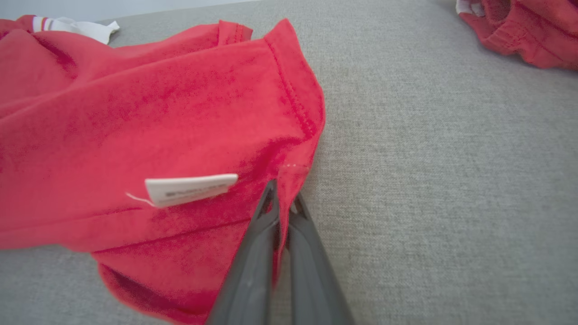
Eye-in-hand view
Q1. How far into the scene is the point at (526, 257), counting from the camera?
A: 28.6 inches
B: 14.3 inches
C: 3.5 inches
D: 7.1 inches
A1. C

Q2. How far into the scene is the point at (137, 118), counting from the camera?
A: 9.8 inches
B: 4.5 inches
A2. B

Q3. How far into the scene is the point at (343, 55), counting from the camera?
A: 6.8 inches
B: 27.8 inches
C: 13.7 inches
A3. A

Q4. How far into the scene is the point at (495, 247), counting from the camera?
A: 3.7 inches
B: 1.7 inches
C: 0.8 inches
A4. A

Q5. How far into the scene is the point at (425, 118), counting from the camera?
A: 2.8 inches
B: 5.2 inches
A5. B

